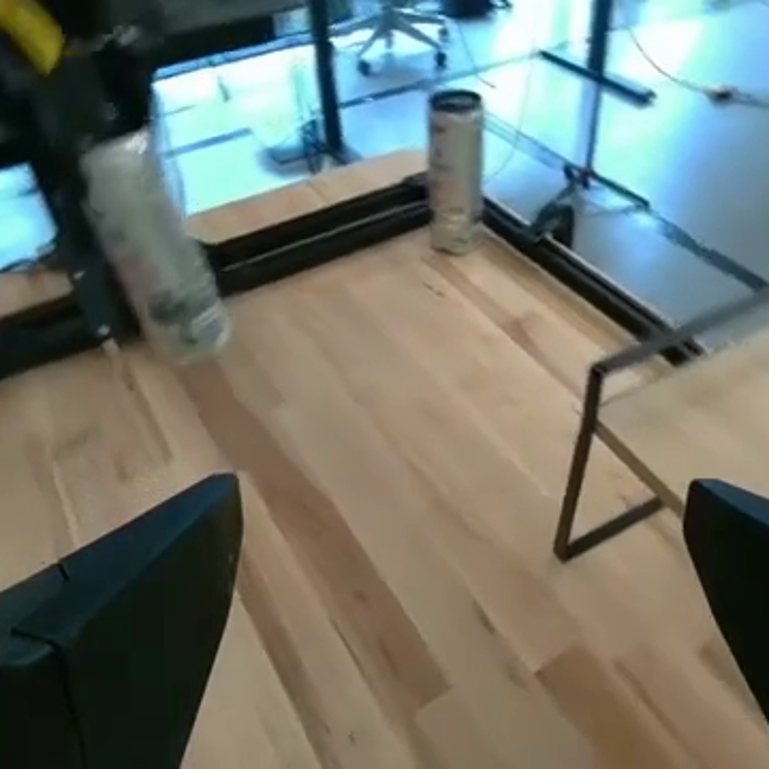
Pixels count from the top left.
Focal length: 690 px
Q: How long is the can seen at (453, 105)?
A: 16.2 centimeters.
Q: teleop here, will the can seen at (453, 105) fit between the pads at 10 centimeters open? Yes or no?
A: Yes.
